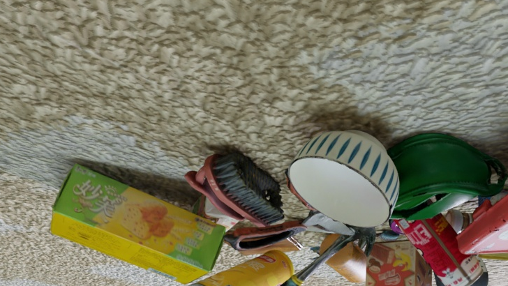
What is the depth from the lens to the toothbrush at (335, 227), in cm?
100.2
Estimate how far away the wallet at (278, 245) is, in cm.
110.8
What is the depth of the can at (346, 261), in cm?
110.2
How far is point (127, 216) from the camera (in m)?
0.842
